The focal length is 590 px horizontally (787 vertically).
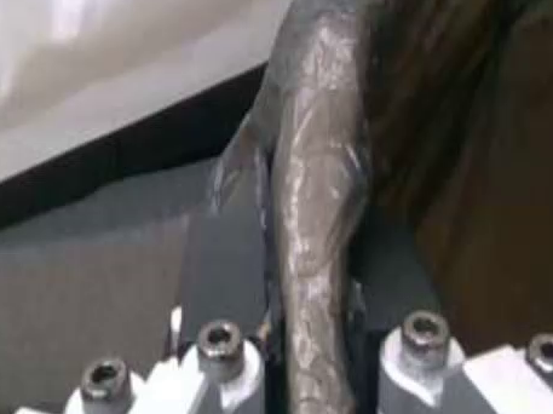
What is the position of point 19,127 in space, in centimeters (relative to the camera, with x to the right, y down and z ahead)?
(-15.3, -3.6, 34.0)

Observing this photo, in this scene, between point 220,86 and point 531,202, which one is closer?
point 531,202

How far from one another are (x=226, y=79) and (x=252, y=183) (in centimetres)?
28.4

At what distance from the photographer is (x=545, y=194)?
220 millimetres

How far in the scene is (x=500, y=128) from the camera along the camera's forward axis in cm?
21.1

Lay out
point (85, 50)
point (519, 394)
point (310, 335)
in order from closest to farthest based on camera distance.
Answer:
point (519, 394) → point (310, 335) → point (85, 50)

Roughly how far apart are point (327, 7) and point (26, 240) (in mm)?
387

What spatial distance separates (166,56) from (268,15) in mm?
71

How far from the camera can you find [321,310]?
10.8cm

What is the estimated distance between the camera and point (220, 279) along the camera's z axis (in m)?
0.114

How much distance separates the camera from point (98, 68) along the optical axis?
1.130 feet

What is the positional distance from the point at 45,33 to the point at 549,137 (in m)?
0.260

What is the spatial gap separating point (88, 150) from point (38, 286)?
0.108 m

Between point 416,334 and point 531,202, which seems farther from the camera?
point 531,202

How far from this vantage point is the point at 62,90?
1.119ft

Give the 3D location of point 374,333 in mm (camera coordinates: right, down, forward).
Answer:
(17, 17, 108)

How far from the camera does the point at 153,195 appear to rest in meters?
0.462

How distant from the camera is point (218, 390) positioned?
9.3 centimetres

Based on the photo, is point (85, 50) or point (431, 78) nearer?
point (431, 78)

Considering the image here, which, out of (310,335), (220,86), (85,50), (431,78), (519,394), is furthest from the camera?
(220,86)

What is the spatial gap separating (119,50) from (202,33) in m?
0.052

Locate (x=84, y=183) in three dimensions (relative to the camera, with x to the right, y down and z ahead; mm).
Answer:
(-150, -14, 450)

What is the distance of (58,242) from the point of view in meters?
0.455
